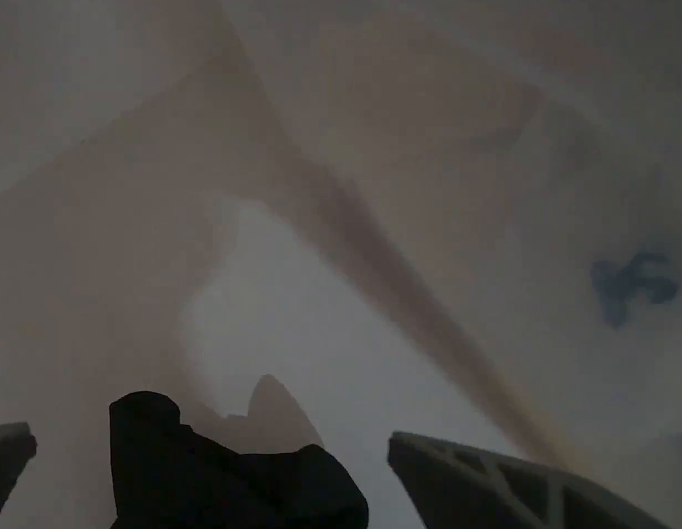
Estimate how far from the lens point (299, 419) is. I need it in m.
It's 0.263 metres away.
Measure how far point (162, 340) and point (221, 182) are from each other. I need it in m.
Roughly 0.121 metres in a straight line.
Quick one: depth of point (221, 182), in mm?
Roughly 365 millimetres.
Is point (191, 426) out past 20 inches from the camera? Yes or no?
no
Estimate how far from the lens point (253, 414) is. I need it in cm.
Depth: 26.9 centimetres.
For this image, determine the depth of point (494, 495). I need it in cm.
About 8.2 centimetres.
